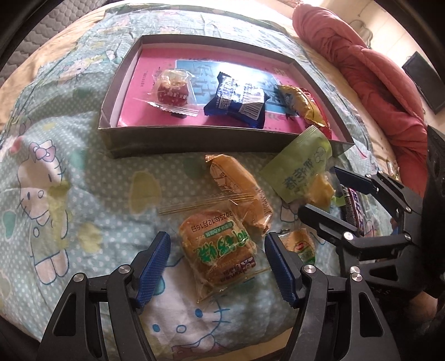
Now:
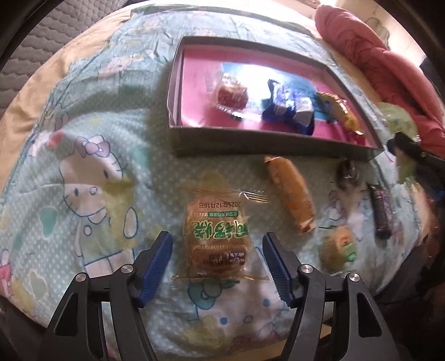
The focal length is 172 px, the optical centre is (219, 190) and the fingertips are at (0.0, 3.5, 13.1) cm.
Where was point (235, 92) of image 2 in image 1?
[172, 87]
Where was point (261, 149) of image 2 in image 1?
[199, 146]
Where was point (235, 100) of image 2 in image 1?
[171, 95]
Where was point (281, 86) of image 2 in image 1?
[231, 79]
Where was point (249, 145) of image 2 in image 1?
[184, 142]
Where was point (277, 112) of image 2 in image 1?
[220, 105]
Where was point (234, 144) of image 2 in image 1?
[168, 142]
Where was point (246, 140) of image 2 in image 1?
[180, 137]
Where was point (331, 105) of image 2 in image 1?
[292, 97]
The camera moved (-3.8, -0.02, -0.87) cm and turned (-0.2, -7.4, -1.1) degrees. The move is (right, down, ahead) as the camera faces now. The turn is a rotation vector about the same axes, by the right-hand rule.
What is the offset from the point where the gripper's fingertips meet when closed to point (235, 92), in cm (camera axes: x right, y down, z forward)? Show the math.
Same point in image 1: (172, 87)
Lens distortion: too large to triangulate
Depth ≈ 14.3 cm
Right of the camera ≈ 1.5 cm
Down from the camera ≈ -9.3 cm
From the fingertips = (right, down, depth) − fingertips = (1.5, -9.3, 14.3) − (0.0, 3.5, 13.1) = (1.5, -12.8, 1.2) cm
Would closing now pinch that exact spot? no
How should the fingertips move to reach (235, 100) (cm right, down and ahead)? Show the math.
Same point in image 1: (171, 95)
Lens distortion: too large to triangulate
Depth ≈ 14.6 cm
Right of the camera ≈ 1.5 cm
Down from the camera ≈ -8.5 cm
From the fingertips = (right, down, depth) − fingertips = (1.5, -8.5, 14.6) − (0.0, 3.5, 13.1) = (1.5, -12.0, 1.5) cm
Would closing now pinch that exact spot? no
